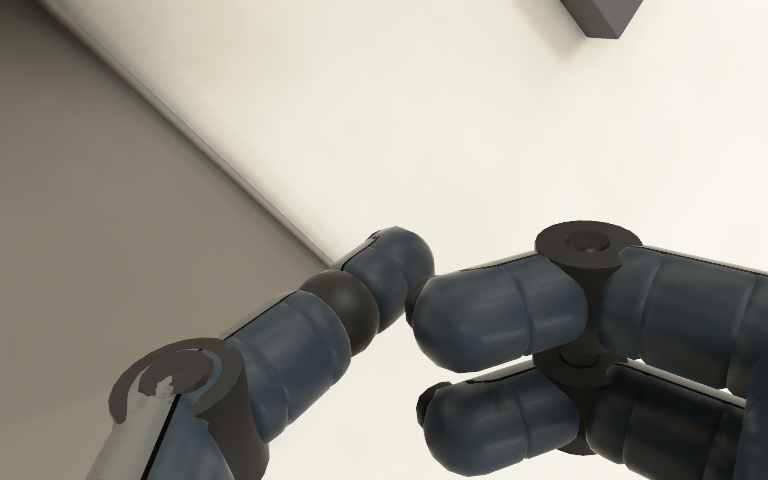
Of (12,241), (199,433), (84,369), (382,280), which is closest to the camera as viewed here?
(199,433)

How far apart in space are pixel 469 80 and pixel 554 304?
25.3 centimetres

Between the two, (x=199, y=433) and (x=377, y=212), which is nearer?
(x=199, y=433)

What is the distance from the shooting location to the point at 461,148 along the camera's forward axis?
32.5 cm

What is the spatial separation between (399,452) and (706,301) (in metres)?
0.356

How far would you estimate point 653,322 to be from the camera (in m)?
0.075

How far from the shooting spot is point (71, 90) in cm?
21.3

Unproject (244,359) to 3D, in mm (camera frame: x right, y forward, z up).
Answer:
(-22, 86, -19)

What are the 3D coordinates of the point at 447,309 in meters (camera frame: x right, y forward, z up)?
(0.009, 0.078, -0.010)

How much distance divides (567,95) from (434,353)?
0.316m

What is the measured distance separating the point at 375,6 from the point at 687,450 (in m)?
0.241

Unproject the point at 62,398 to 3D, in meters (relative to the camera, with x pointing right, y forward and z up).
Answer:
(-0.150, 0.254, -0.074)

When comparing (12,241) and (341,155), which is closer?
(12,241)

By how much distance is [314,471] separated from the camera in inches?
14.08

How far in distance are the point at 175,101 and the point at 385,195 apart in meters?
0.122

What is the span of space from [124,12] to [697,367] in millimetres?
230

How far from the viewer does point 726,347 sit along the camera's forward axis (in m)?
0.069

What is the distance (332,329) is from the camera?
9.7 centimetres

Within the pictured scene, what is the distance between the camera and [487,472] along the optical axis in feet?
0.296

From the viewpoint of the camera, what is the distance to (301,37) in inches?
9.99

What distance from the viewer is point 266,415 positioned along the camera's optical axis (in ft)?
0.281

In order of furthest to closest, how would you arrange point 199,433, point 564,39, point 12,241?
point 564,39 → point 12,241 → point 199,433

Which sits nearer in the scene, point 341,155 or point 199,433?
point 199,433
